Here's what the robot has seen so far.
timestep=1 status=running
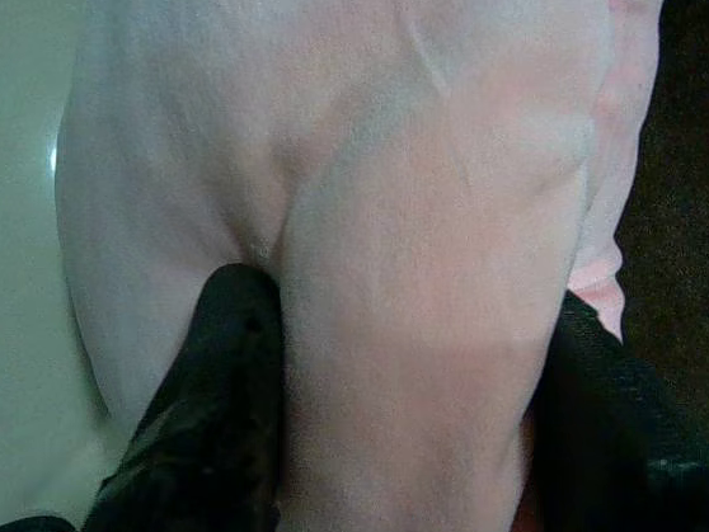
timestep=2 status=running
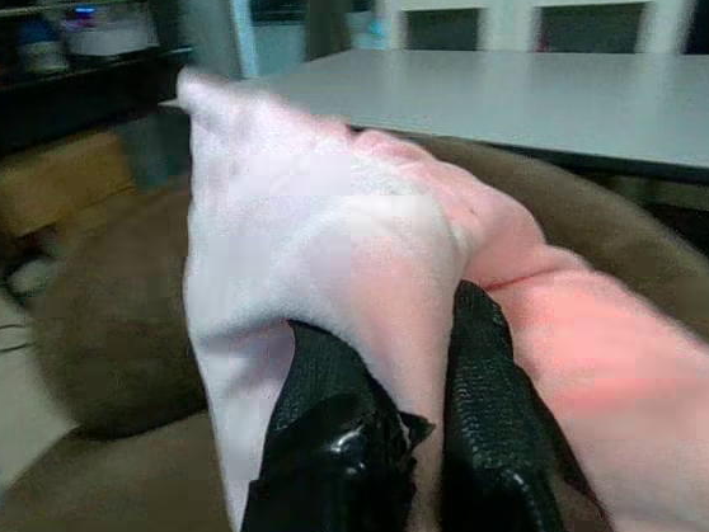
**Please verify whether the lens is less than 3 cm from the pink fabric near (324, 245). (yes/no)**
No

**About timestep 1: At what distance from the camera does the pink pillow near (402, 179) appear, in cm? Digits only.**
6.6

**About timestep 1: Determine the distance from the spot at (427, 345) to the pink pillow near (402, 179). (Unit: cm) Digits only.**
2.1

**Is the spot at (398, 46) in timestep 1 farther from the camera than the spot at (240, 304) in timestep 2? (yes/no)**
No

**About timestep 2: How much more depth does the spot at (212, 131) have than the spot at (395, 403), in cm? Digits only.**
11.3

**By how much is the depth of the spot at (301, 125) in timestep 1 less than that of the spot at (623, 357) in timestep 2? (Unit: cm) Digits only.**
2.2

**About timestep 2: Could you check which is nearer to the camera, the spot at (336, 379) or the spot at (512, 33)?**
spot at (336, 379)

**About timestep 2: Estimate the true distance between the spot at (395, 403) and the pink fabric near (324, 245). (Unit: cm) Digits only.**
2.3

